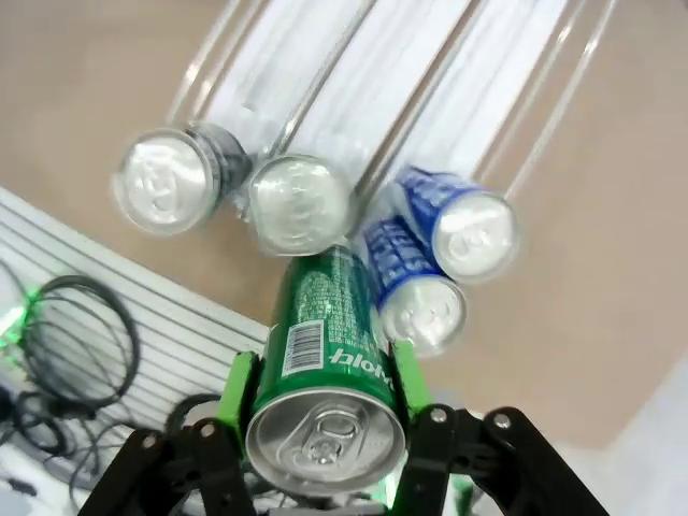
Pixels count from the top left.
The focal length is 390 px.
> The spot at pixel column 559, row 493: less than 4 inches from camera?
yep
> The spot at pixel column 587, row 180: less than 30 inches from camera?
yep
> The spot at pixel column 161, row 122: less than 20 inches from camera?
yep
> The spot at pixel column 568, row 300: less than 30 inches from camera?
yep
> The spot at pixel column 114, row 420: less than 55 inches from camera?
yep
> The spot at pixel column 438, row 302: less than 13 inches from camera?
yep
